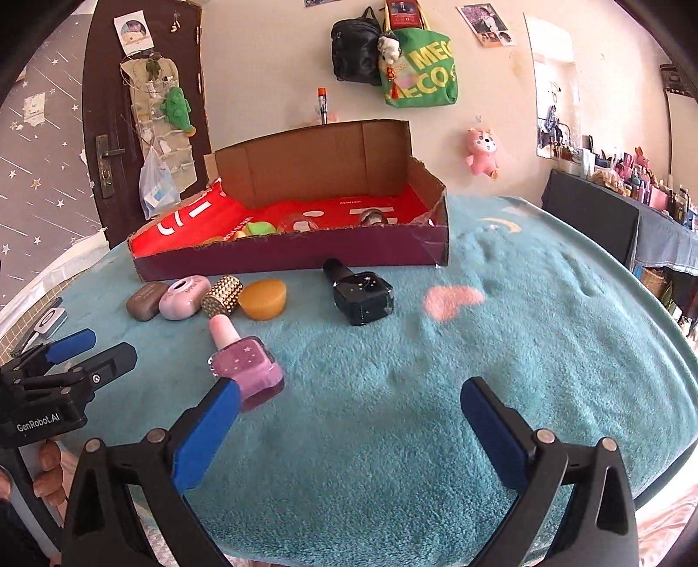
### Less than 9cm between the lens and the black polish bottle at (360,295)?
Nope

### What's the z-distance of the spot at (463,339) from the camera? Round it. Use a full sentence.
The distance from the camera to the spot at (463,339) comes out to 15cm.

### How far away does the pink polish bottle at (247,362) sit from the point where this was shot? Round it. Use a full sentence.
Seen from the camera, the pink polish bottle at (247,362) lies at a depth of 13cm.

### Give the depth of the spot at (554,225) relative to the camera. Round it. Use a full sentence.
The photo places the spot at (554,225) at a depth of 31cm.

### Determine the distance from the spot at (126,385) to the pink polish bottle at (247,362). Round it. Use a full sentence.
The Euclidean distance from the spot at (126,385) to the pink polish bottle at (247,362) measures 11cm.

